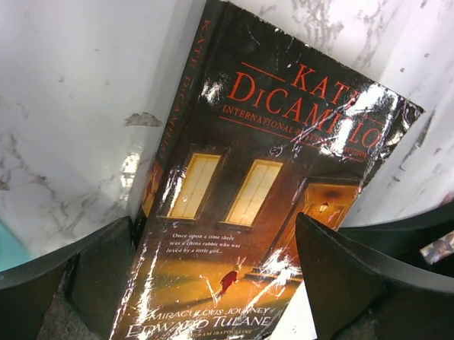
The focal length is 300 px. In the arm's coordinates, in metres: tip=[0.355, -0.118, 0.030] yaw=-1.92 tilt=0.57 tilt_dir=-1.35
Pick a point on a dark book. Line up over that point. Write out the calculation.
Dark book: at (277, 132)
Going straight down, the gripper lands at: (209, 217)
Offset right in the picture ≈ 0.035 m
Offset up in the picture ≈ 0.041 m
Picture right, in the arm's axes = (cos(yaw), sin(yaw)) = (cos(-1.92), sin(-1.92)) = (-0.342, -0.940)
Picture up, in the arm's axes = (-sin(yaw), cos(yaw)) = (0.940, -0.342)
Move = offset right · picture right + offset up · picture up = 0.035 · (-0.342, -0.940) + 0.041 · (0.940, -0.342) = (0.027, -0.047) m
New position = tip + move = (0.355, -0.118) + (0.027, -0.047) = (0.382, -0.165) m
Distance to move = √(0.027² + (-0.047)²) = 0.054 m
Lined up before the move (within 0.02 m)? 0.054 ≥ 0.02, so no
